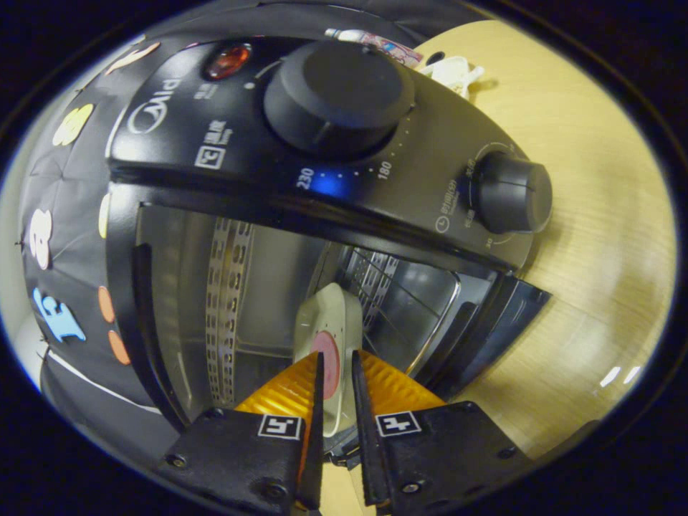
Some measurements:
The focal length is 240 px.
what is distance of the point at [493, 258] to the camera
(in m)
0.088 m, roughly.
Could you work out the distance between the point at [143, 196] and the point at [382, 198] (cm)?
7.3 cm or so.
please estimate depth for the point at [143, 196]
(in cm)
4.7 cm.
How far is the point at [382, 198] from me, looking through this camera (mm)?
I'd estimate 64 mm.
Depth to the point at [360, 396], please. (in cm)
Roughly 8.1 cm.
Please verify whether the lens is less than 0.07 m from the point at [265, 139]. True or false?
true
